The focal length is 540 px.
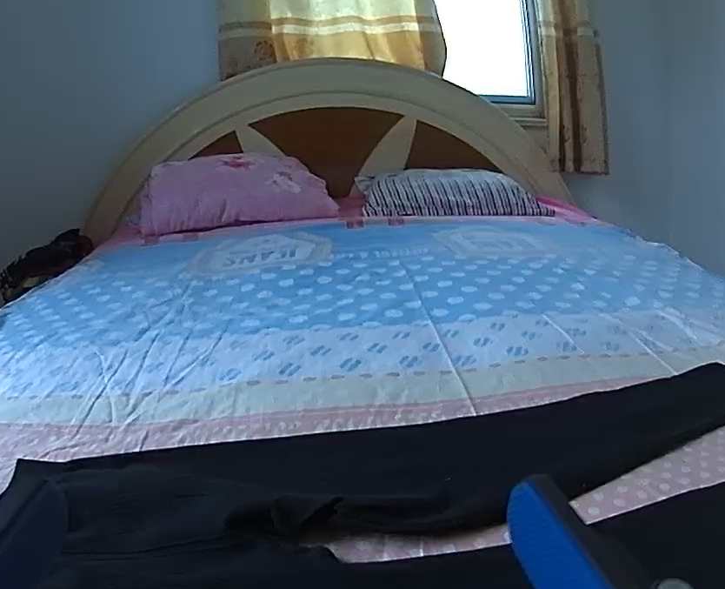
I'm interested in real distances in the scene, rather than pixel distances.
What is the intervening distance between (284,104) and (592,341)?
1515 millimetres

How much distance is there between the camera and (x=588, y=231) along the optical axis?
1434 millimetres

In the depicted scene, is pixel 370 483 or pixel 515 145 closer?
pixel 370 483

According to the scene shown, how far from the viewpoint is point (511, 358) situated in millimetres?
657

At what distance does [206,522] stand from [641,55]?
2498 millimetres

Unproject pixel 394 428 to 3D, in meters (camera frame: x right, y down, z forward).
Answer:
(0.032, 0.129, 0.504)

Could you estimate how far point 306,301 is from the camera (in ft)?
2.92

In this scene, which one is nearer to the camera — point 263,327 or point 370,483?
point 370,483

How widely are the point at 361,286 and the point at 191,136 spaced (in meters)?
1.23

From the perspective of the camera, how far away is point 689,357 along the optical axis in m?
0.64

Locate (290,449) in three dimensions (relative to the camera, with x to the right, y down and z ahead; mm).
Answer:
(-64, 142, 472)

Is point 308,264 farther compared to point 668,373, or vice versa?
point 308,264

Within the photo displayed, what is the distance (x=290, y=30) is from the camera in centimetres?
181.4

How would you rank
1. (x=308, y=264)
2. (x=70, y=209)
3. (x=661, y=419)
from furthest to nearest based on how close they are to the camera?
(x=70, y=209), (x=308, y=264), (x=661, y=419)

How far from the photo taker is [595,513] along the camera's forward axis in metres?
0.37

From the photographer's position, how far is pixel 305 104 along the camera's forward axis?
1874mm

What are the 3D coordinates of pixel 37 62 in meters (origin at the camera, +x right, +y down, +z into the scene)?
(-1.261, -0.973, 1.703)

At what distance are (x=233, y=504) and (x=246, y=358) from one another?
0.32 meters

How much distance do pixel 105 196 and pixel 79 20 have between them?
2.464 feet

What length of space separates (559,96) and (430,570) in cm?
204.0

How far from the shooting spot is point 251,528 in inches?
13.65

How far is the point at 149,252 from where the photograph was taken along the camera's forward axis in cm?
132.0

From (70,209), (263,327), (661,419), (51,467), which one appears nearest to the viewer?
(51,467)
